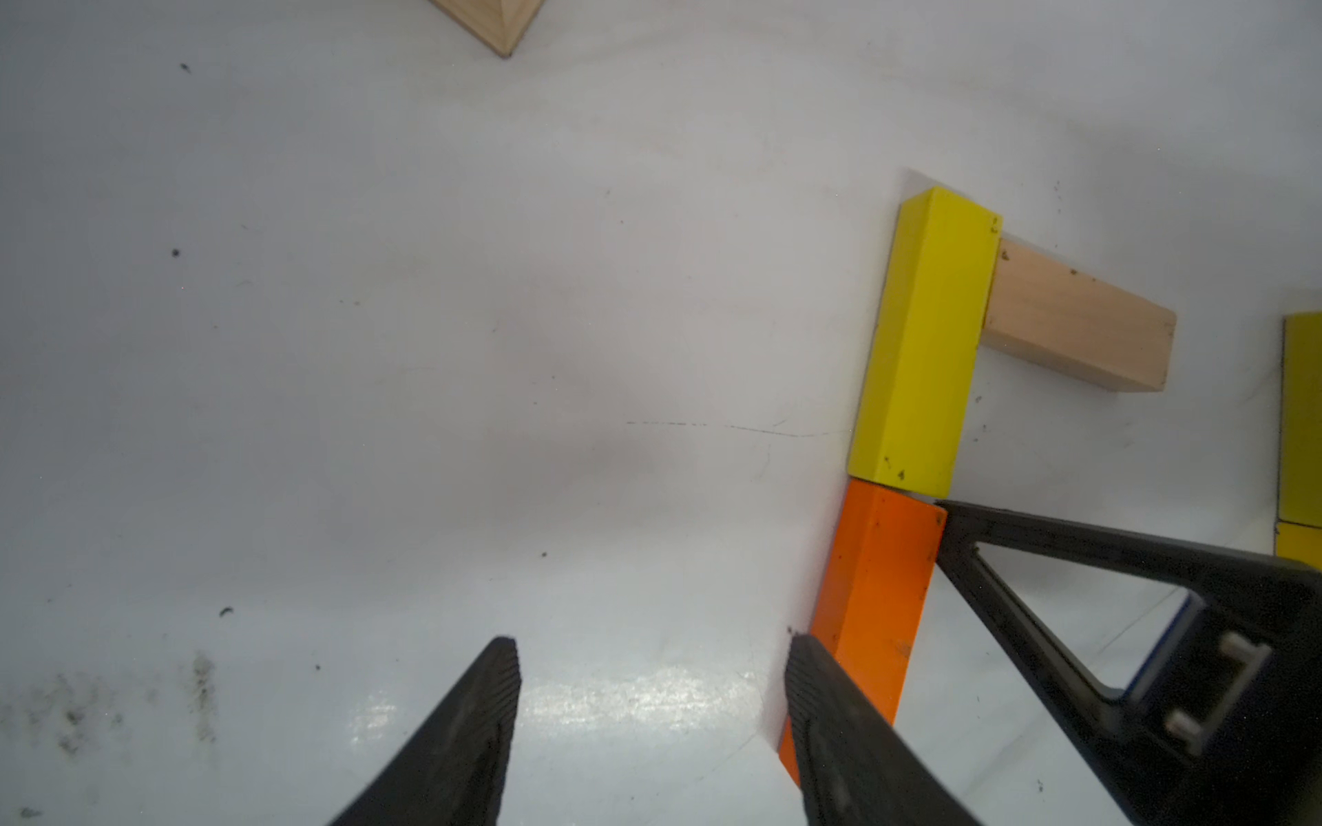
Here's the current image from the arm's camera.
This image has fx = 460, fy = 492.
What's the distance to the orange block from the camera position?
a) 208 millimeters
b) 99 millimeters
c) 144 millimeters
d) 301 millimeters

c

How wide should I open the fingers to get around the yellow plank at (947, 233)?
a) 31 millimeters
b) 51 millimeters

a

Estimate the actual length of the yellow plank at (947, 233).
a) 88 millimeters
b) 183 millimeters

a

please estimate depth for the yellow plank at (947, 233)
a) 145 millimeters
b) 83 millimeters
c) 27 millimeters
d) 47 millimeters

a

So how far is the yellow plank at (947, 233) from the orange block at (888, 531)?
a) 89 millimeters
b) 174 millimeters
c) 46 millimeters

a

